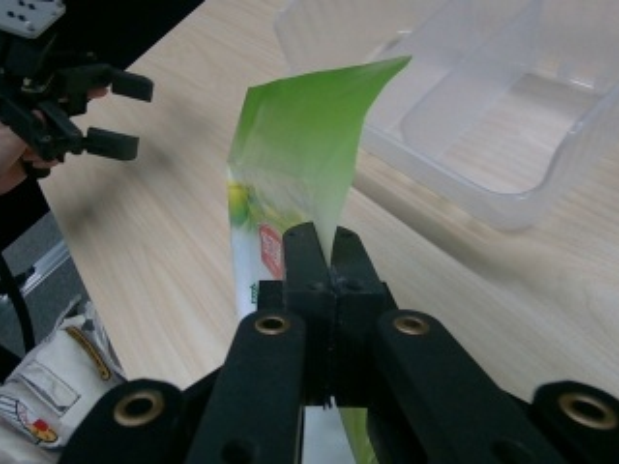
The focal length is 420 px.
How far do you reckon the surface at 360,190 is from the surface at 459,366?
27.0 cm.
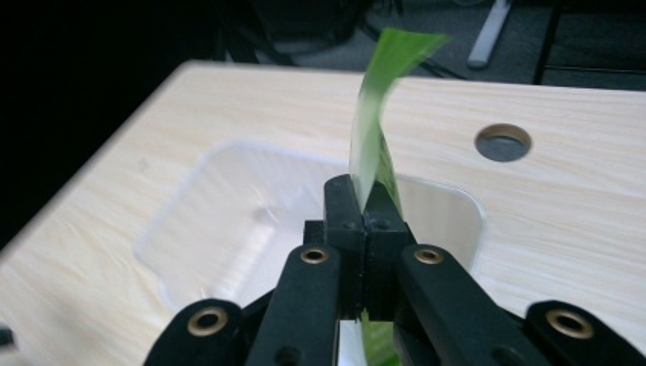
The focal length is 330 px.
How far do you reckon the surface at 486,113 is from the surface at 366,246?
32.6 cm.
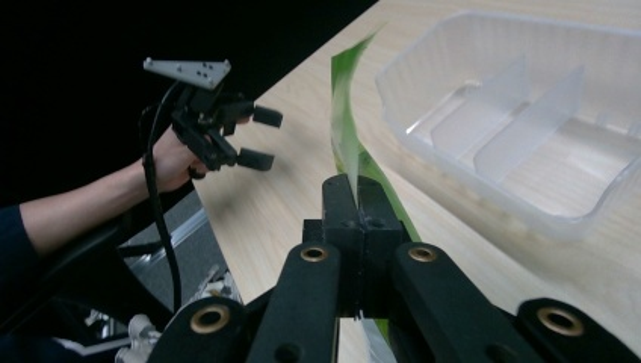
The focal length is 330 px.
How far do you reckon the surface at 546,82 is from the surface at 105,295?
60.4 cm.
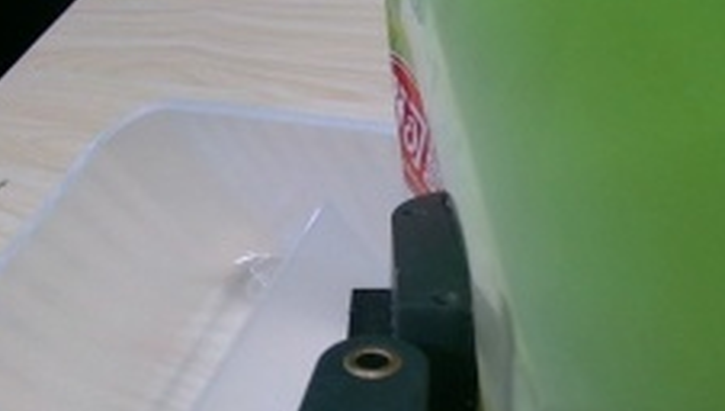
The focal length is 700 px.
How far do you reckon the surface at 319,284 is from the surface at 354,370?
18.3 cm.
